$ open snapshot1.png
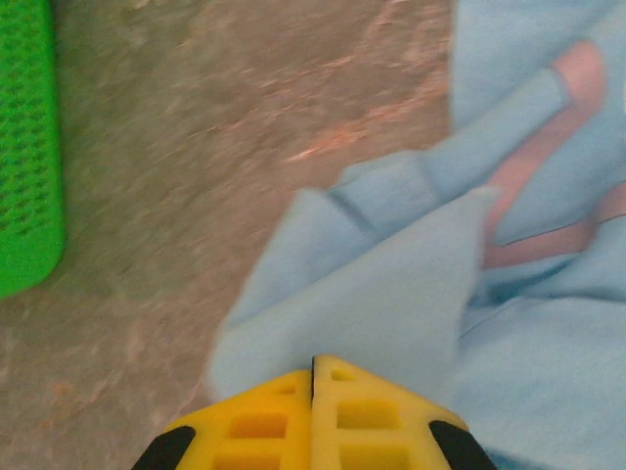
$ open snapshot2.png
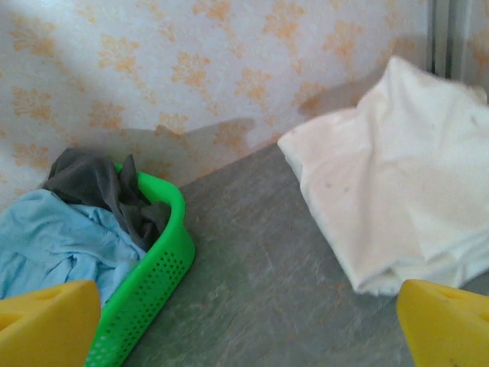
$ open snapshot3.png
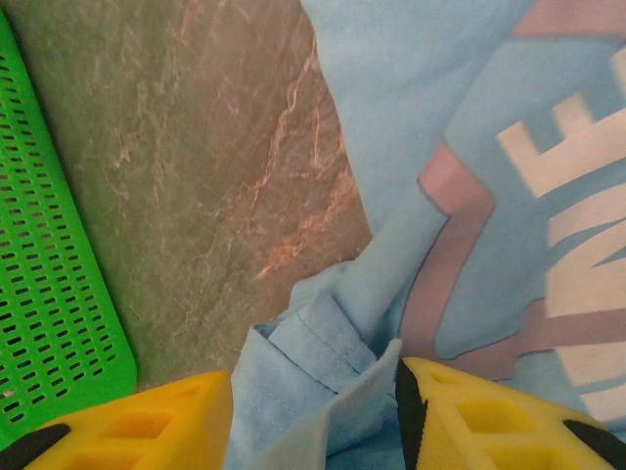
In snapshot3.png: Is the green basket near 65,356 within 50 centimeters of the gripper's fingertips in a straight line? yes
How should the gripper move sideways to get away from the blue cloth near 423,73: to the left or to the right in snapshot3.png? left
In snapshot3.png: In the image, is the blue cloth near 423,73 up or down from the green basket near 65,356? up
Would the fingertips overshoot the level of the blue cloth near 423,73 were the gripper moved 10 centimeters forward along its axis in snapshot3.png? yes
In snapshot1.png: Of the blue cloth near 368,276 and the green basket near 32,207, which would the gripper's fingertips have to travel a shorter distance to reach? blue cloth
